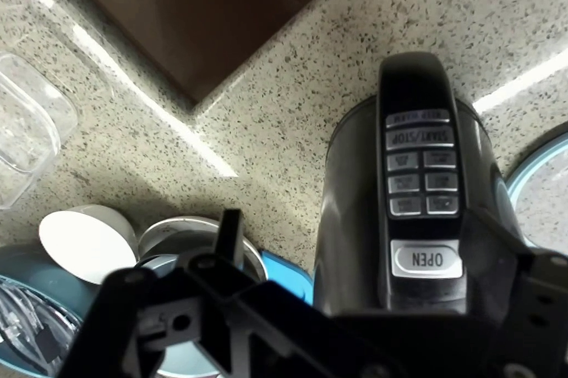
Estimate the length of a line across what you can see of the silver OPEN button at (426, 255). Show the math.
True span ≈ 1.7 cm
Edge pixels: (426, 242), (426, 278)
Span in pixels = 278 - 242 = 36 px
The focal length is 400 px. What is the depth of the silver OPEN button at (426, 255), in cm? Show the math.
Distance = focal length · true span / span in pixels = 400 · 1.7 / 36 = 18.9 cm
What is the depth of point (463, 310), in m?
0.184
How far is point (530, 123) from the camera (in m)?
0.362
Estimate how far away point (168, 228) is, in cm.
50.1
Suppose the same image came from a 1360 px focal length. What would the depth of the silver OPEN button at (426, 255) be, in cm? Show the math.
Distance = focal length · true span / span in pixels = 1360 · 1.7 / 36 = 64.2 cm
